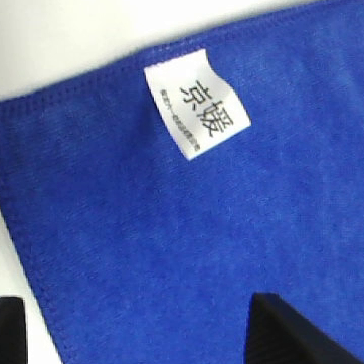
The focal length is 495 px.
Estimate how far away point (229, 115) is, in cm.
16.7
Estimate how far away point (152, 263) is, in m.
0.19
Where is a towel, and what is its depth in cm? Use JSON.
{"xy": [248, 242], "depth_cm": 20.4}
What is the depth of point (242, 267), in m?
0.20
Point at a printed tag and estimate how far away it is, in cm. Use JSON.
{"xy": [198, 107], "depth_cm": 17.0}
